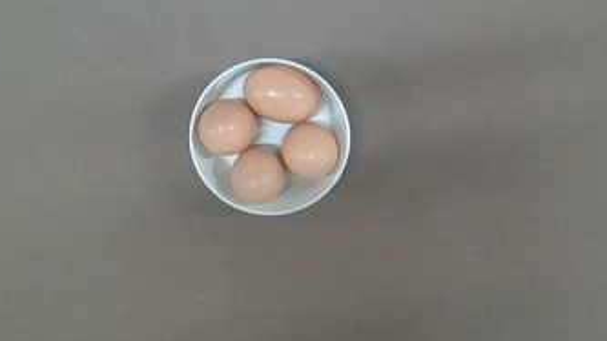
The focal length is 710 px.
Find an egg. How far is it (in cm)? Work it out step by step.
Pixel: (228, 124)
Edge pixels: (199, 127), (257, 127)
Size in pixels = 257 − 199 = 58 px
True size ≈ 4.3 cm
Distance = focal length × true size / size in pixels = 710 × 4.3 / 58 = 52.6 cm
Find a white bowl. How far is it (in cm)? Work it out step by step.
Pixel: (301, 192)
Edge pixels: (190, 136), (349, 136)
Size in pixels = 349 − 190 = 159 px
True size ≈ 11.9 cm
Distance = focal length × true size / size in pixels = 710 × 11.9 / 159 = 53.1 cm
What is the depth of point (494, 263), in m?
0.591
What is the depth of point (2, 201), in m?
0.582
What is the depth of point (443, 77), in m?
0.558
